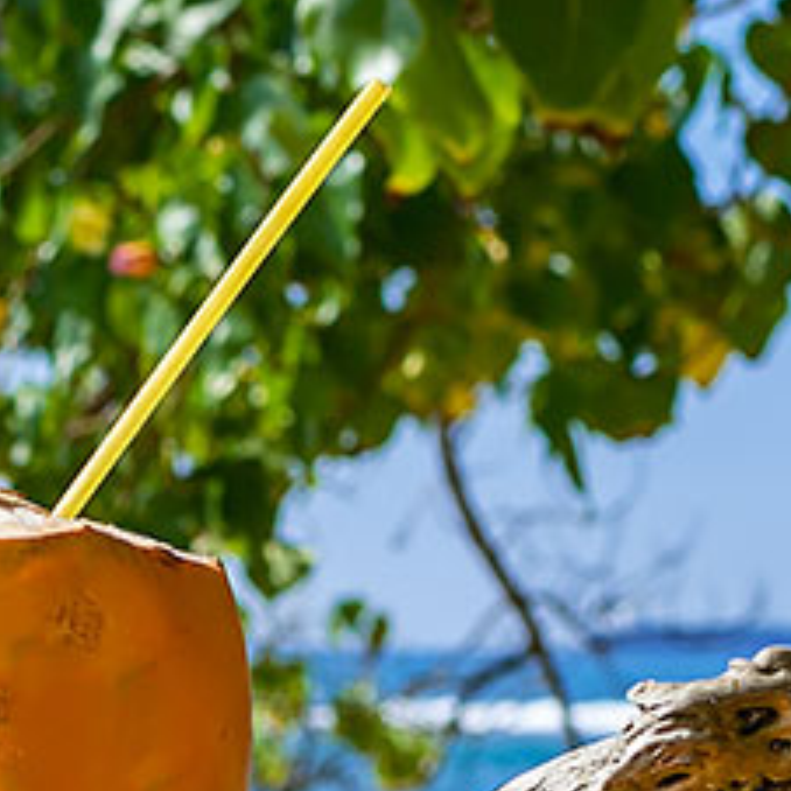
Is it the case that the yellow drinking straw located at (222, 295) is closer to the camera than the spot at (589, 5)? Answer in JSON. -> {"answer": true}
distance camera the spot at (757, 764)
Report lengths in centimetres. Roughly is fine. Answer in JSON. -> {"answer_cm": 85}
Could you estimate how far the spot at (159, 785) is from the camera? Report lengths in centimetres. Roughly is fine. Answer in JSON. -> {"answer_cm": 86}
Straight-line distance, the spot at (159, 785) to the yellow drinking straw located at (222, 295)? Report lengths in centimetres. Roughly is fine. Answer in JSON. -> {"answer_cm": 14}
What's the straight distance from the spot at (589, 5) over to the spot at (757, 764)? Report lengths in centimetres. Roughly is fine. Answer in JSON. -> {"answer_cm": 53}
